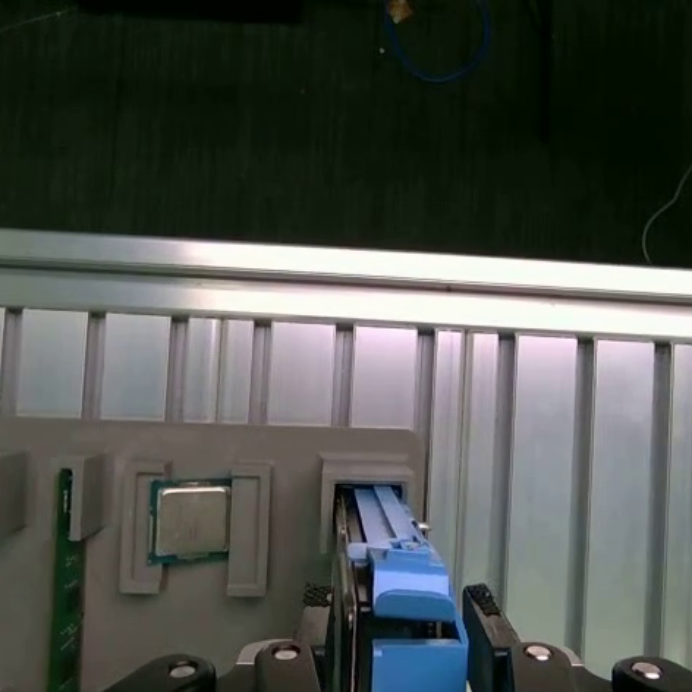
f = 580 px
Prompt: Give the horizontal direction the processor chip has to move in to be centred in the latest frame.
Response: right

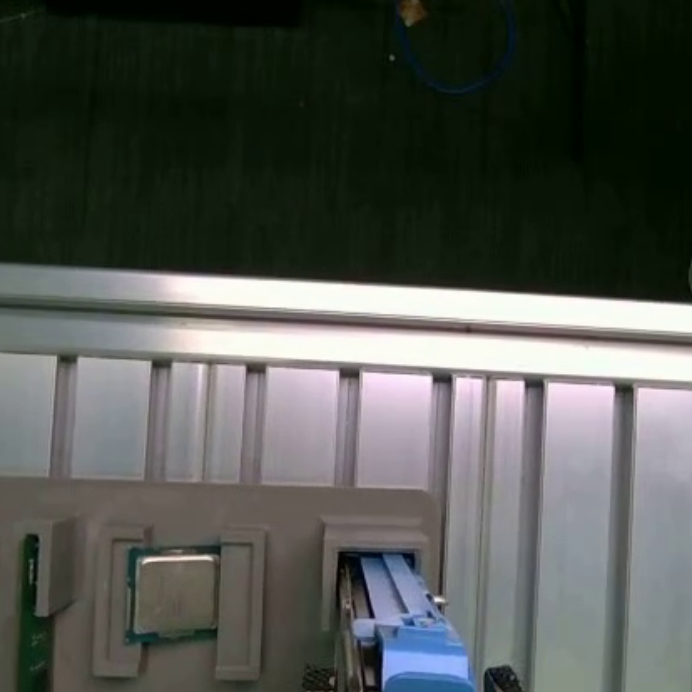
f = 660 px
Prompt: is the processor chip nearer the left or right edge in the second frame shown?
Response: left

